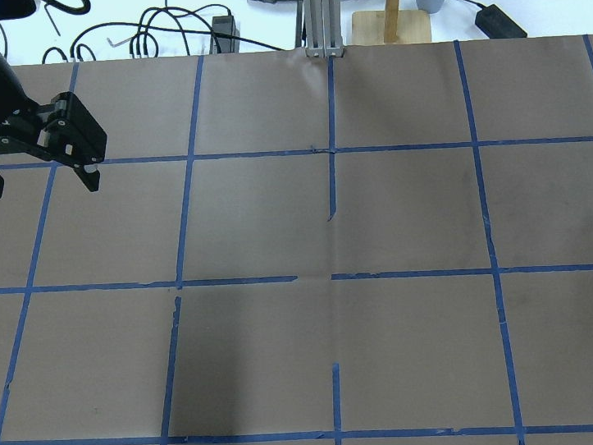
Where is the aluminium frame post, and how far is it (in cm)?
(322, 9), 97.2 cm
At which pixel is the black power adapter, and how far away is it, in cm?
(492, 20), 116.4 cm
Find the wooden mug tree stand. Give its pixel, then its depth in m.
(391, 25), 1.142 m
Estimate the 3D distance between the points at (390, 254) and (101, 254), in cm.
46.5
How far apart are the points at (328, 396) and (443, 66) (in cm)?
63.9
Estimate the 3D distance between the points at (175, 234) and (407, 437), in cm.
48.3
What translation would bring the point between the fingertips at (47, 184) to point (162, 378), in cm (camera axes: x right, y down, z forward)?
2.7, 22.9, 29.4
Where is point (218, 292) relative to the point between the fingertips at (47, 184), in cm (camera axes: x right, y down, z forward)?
9.9, 10.6, 34.6
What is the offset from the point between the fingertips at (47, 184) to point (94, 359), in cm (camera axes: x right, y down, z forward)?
-8.0, 20.4, 31.4
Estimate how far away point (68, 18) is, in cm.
127.3
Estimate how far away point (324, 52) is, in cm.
104.9
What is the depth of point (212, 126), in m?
1.019
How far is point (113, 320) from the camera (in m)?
0.873
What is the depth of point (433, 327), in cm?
84.1
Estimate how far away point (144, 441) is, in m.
0.797
